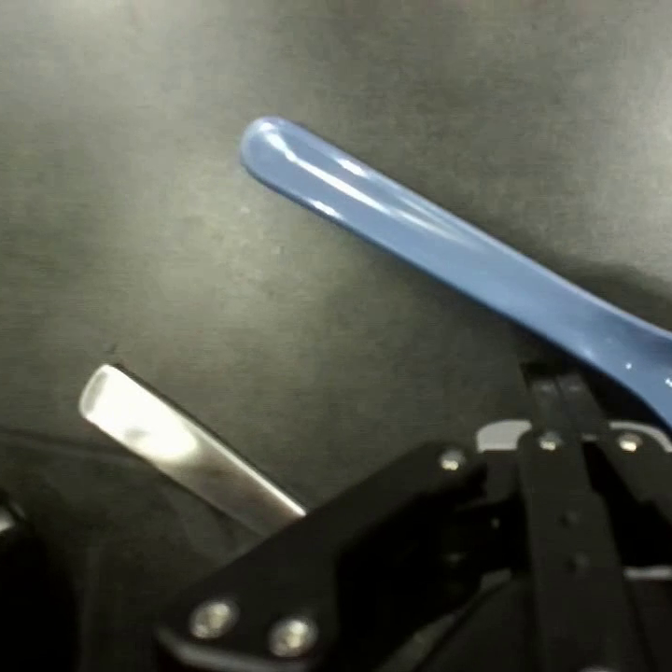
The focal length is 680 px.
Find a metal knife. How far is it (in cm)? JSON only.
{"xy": [184, 447], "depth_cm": 19.6}
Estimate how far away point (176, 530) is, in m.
0.201
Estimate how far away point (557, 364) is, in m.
0.181
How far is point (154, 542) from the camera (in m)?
0.202
